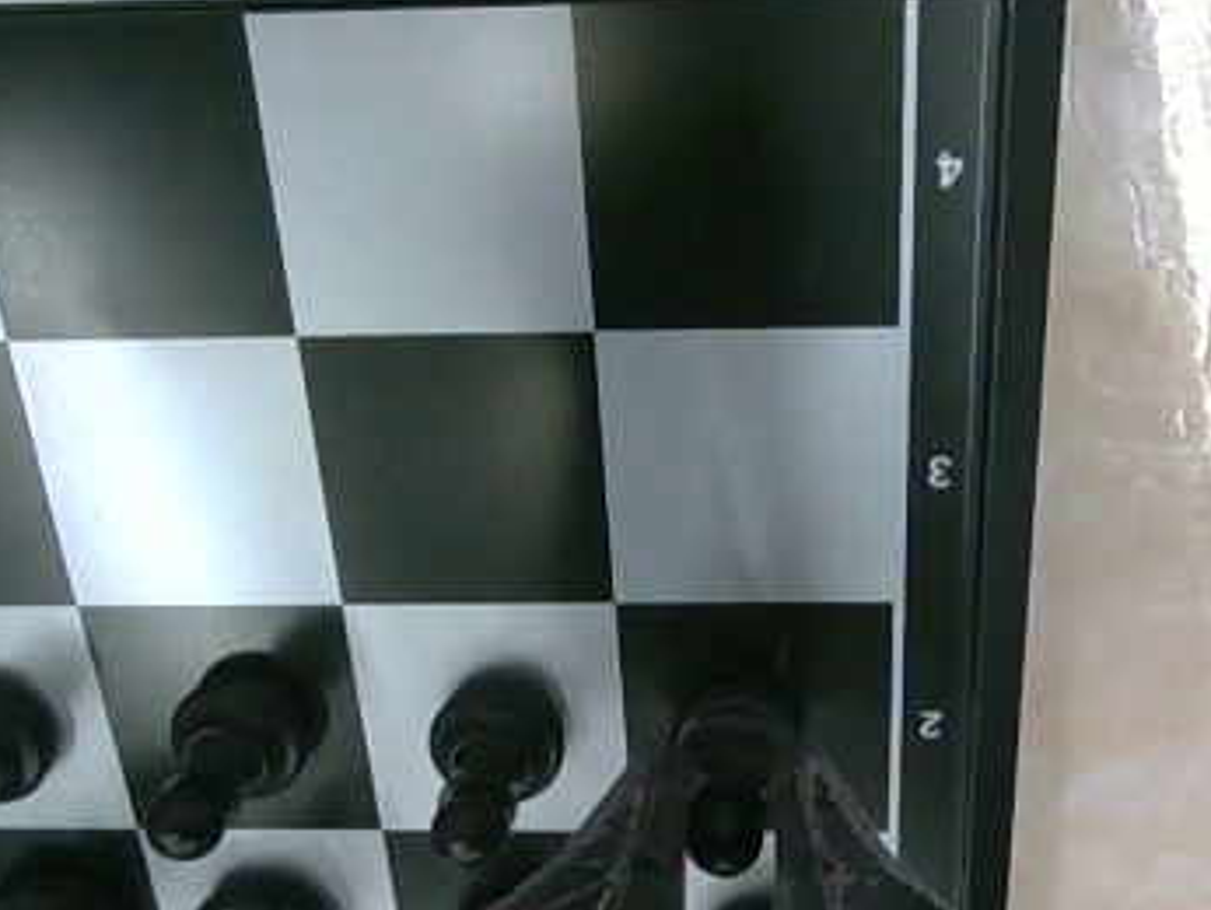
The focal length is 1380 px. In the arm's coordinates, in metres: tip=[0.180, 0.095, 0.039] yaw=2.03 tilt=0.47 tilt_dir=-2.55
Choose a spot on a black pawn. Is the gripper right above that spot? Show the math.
Black pawn: pixel (736, 736)
Going straight down, the gripper lands at: (734, 759)
Gap right in the picture ~ 0.000 m
Gap up in the picture ~ 0.001 m
Picture right, in the arm's axes = (cos(yaw), sin(yaw)) = (cos(2.03), sin(2.03)) = (-0.443, 0.896)
Picture up, in the arm's axes = (-sin(yaw), cos(yaw)) = (-0.896, -0.443)
Move = gap right * picture right + gap up * picture up = 0.000 * (-0.443, 0.896) + 0.001 * (-0.896, -0.443) = (-0.001, 0.000) m
New position = tip + move = (0.180, 0.095) + (-0.001, 0.000) = (0.179, 0.095) m
Distance to move = sqrt((-0.001)**2 + 0.000**2) = 0.001 m
Lined up (within 0.02 m)? 0.001 < 0.02, so yes
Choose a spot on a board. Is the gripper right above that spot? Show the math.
Board: pixel (348, 264)
Going straight down, the gripper lands at: (734, 759)
Gap right in the picture ~ -0.040 m
Gap up in the picture ~ 0.052 m
Picture right, in the arm's axes = (cos(yaw), sin(yaw)) = (cos(2.03), sin(2.03)) = (-0.443, 0.896)
Picture up, in the arm's axes = (-sin(yaw), cos(yaw)) = (-0.896, -0.443)
Move = gap right * picture right + gap up * picture up = -0.040 * (-0.443, 0.896) + 0.052 * (-0.896, -0.443) = (-0.029, -0.059) m
New position = tip + move = (0.180, 0.095) + (-0.029, -0.059) = (0.151, 0.036) m
Distance to move = sqrt((-0.029)**2 + (-0.059)**2) = 0.066 m
Lined up (within 0.02 m)? 0.066 >= 0.02, so no
